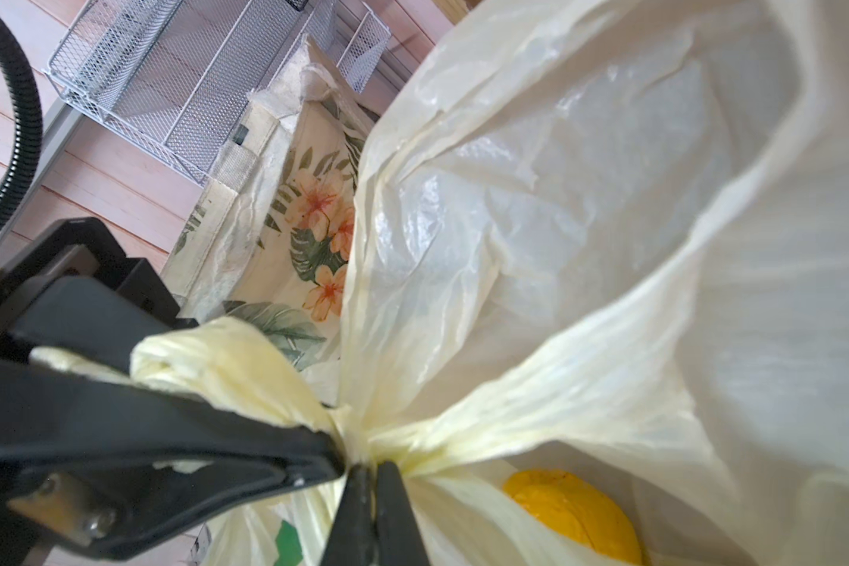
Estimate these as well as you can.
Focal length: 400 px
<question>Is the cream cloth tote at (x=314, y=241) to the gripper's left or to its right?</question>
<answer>left</answer>
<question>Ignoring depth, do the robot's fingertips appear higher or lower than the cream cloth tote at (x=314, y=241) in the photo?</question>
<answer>lower</answer>
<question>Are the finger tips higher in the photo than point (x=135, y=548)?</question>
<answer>yes</answer>
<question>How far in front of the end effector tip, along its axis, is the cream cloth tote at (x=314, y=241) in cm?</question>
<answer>15.0</answer>
